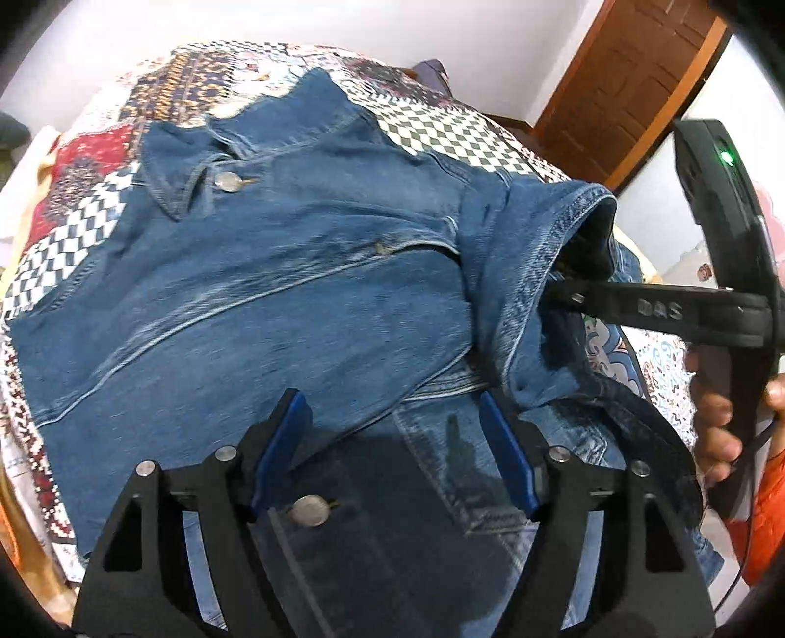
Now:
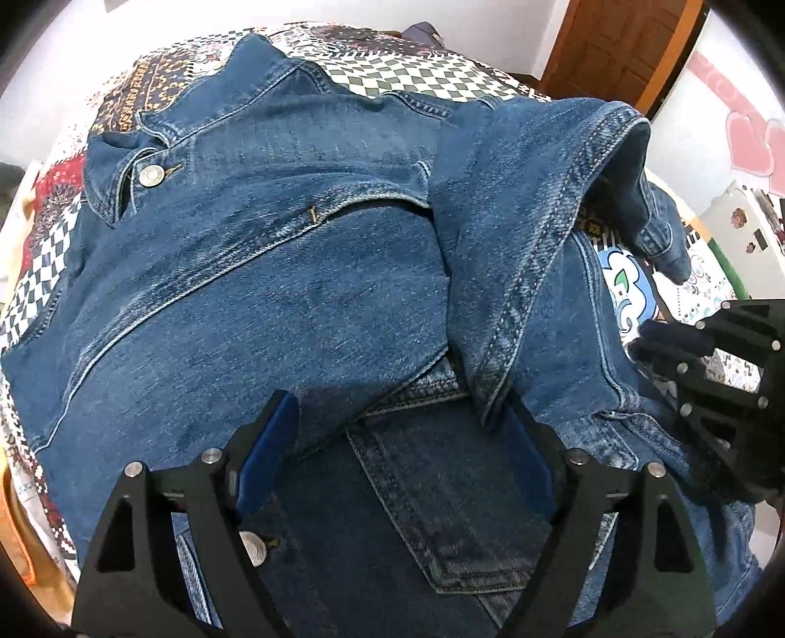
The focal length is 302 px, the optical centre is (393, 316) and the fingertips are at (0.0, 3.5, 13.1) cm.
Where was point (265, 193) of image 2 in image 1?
[344, 224]
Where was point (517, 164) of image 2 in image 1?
[523, 226]
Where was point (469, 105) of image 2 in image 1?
[486, 174]
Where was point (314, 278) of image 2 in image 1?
[376, 294]
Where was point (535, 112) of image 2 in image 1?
[540, 190]
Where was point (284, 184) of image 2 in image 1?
[358, 220]
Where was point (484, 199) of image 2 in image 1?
[500, 250]
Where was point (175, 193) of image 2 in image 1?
[255, 204]
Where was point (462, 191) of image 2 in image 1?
[486, 243]
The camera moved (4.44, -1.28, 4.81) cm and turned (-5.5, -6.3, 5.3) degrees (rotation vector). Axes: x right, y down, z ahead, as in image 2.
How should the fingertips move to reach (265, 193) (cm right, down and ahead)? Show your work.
Same point in image 1: (344, 224)
Lens distortion: too large to triangulate
Estimated depth ~ 13.4 cm
Right of the camera ~ -6.5 cm
Down from the camera ~ -6.2 cm
Offset = (right, down, depth) - fingertips = (-6.5, -6.2, 13.4) - (0.0, 3.5, 13.1) = (-6.5, -9.7, 0.3) cm
Would closing now pinch that exact spot? no
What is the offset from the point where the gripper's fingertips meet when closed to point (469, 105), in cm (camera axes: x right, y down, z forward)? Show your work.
Same point in image 1: (486, 174)
Lens distortion: significant, but it mostly cancels in the depth
With the camera's turn undone = (486, 174) rotated by (5.5, 6.3, -5.3) degrees = (514, 119)
Disparity in x = 514 - 469 = 45 px
Pixels from centre = 514 - 393 = 121 px
Depth = (focal length * move right - pixels from centre * move ahead) / disparity = (302 * 4.44 - 121 * 4.81) / 45 = (1340.88 - 582.01) / 45 = 758.87 / 45 = 16.9 cm
Right of the camera ~ 5.3 cm
Down from the camera ~ -14.8 cm
Offset = (right, down, depth) - fingertips = (5.3, -14.8, 16.9) - (0.0, 3.5, 13.1) = (5.3, -18.3, 3.8) cm
Would closing now pinch that exact spot? no
